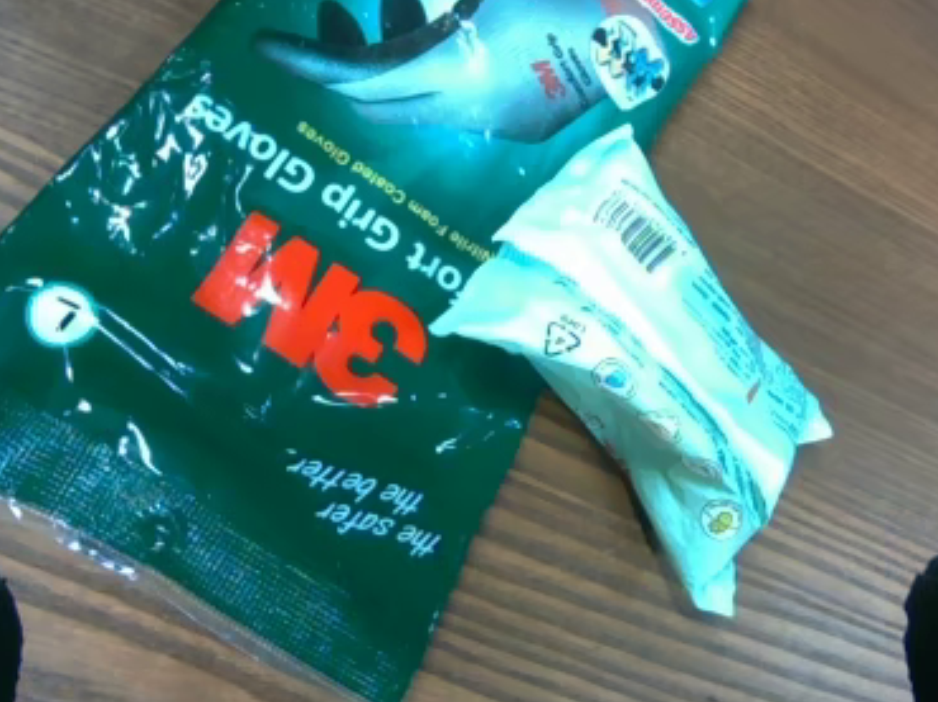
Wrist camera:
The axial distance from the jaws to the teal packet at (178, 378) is 4.1 in.
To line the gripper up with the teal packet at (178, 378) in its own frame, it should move 2.9 in to the left and 1.2 in down.
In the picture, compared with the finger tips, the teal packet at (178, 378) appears higher.
